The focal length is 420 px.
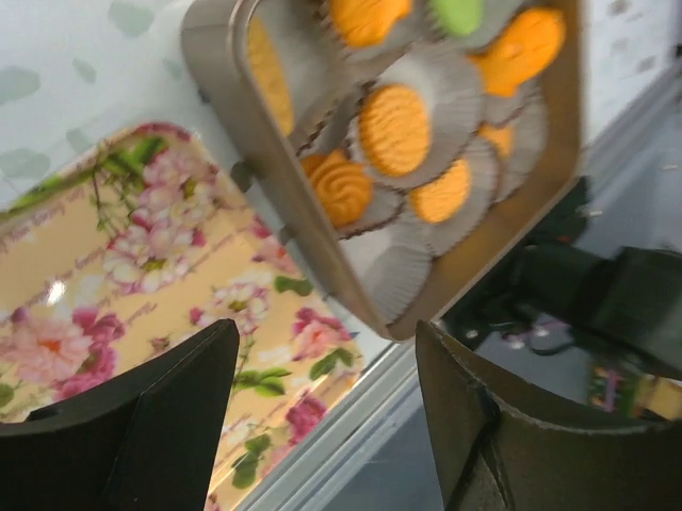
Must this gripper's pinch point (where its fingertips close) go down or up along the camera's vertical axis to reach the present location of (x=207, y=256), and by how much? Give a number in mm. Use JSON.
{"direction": "up", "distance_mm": 26}

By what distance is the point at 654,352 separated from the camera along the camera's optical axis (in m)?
0.265

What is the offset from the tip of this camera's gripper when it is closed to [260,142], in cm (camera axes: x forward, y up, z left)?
(1.0, 6.9, 2.5)

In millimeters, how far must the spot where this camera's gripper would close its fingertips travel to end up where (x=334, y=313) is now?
127

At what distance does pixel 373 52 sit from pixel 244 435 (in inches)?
9.28

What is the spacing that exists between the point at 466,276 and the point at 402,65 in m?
0.128

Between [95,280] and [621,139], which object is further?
[621,139]

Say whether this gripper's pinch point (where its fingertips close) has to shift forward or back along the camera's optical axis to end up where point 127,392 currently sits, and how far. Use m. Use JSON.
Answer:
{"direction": "back", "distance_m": 0.066}

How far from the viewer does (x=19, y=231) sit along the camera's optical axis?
0.509ft

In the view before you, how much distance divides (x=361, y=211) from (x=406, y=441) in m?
0.257

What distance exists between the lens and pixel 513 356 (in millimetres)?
450

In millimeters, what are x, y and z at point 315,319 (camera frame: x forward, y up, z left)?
(261, -38, 20)

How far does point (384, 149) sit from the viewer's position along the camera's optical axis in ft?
0.723

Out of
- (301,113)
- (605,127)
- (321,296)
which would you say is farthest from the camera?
(605,127)

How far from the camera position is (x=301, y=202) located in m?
0.172

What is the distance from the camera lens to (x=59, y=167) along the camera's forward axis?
158mm

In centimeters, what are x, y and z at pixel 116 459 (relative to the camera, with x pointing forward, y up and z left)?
(6.9, -3.4, 3.9)

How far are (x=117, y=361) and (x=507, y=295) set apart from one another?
1.014 ft

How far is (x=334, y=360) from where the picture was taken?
0.942 feet

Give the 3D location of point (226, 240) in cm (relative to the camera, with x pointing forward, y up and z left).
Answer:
(20.8, 0.9, 6.1)

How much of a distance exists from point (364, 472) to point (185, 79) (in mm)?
334

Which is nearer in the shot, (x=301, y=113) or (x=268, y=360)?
(x=301, y=113)

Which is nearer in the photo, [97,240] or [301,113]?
[97,240]

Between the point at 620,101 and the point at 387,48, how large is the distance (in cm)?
31.1

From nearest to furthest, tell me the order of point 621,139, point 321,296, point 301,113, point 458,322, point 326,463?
point 301,113
point 321,296
point 326,463
point 458,322
point 621,139

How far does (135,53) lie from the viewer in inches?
6.25

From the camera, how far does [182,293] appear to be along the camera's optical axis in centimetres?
20.3
